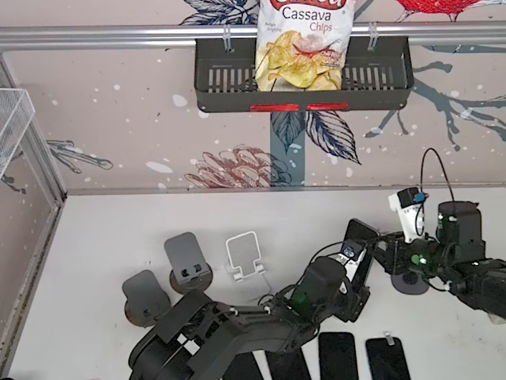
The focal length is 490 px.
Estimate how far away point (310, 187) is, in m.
1.277
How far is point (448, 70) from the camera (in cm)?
104.8
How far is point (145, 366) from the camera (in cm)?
56.9
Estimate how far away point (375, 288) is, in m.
1.047
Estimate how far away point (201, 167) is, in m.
1.235
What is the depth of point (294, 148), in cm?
119.9
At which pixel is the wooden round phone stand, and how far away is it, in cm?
(190, 271), 101.1 cm
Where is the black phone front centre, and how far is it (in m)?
(387, 362), 0.943 m
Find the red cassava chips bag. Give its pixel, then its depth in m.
(301, 45), 0.880 m
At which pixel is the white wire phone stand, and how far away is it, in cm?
(243, 251), 99.7 cm
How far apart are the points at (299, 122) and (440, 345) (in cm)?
57.4
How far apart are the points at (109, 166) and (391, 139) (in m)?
0.699
